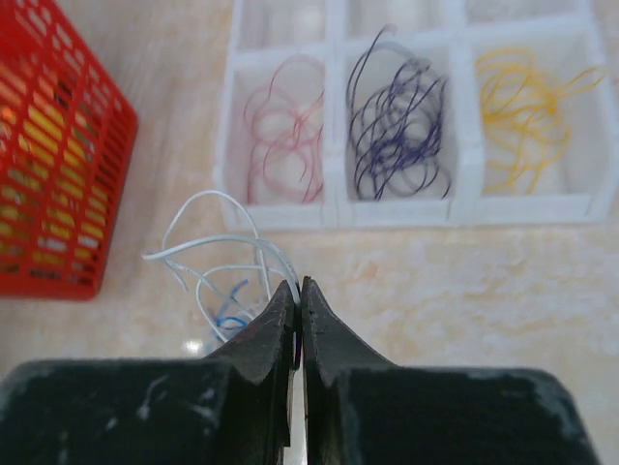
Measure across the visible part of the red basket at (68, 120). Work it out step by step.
Physical span ≈ 27.8 cm
Edge pixels: (68, 22), (68, 298)
Span in the image = 298 - 22 = 276 px
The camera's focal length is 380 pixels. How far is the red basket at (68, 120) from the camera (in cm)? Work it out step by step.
Depth = focal length × physical span / span in the image = 380 × 27.8 / 276 = 38.3 cm
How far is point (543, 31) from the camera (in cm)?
35.4
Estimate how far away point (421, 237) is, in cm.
39.3
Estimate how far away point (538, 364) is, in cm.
33.8
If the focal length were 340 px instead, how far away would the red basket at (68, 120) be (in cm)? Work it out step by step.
Depth = focal length × physical span / span in the image = 340 × 27.8 / 276 = 34.2 cm
